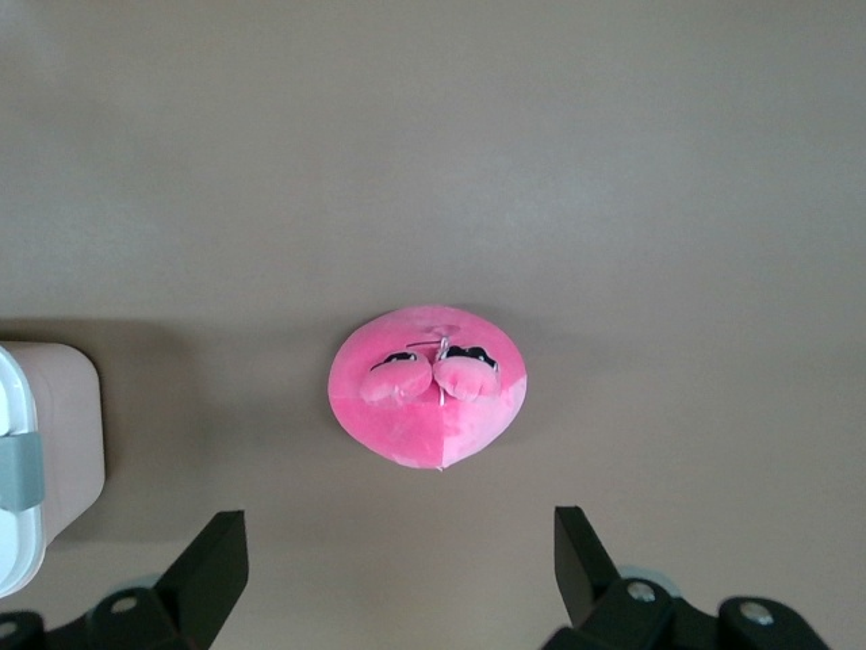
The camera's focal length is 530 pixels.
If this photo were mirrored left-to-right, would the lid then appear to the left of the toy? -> no
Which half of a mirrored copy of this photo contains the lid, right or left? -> right
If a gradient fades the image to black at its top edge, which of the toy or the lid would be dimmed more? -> the toy
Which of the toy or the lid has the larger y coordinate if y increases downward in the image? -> the lid
